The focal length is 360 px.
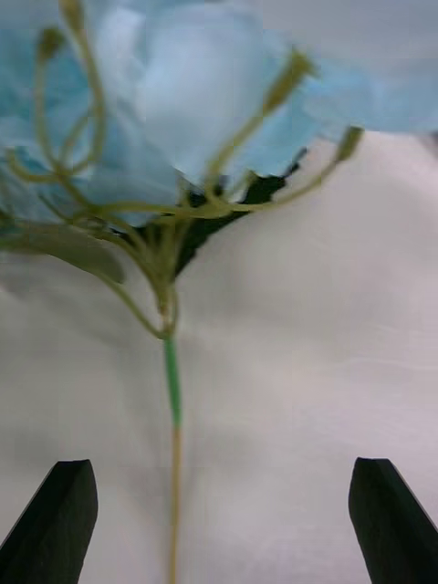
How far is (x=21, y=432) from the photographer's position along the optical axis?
0.145 metres

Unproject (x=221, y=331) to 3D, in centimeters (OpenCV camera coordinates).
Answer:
(0.3, 1.5, 14.4)

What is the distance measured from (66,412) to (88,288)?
0.051m

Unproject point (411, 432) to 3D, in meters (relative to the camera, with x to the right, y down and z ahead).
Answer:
(0.080, 0.057, 0.145)

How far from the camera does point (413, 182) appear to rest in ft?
0.469

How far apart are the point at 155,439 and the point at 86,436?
2.8cm

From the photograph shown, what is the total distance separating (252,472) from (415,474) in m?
0.067

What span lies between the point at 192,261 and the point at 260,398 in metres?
0.062

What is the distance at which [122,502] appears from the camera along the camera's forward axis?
14.6 cm

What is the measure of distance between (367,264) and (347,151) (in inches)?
1.78

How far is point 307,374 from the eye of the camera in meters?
0.144

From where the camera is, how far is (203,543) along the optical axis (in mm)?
146

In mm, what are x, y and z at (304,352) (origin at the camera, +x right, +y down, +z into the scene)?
(36, 24, 144)

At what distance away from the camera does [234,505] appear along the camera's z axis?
0.477 feet

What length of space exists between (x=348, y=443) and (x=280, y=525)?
44 mm

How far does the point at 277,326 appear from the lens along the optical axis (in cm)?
14.4

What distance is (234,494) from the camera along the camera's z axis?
145mm

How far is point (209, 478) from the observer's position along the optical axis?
0.145m
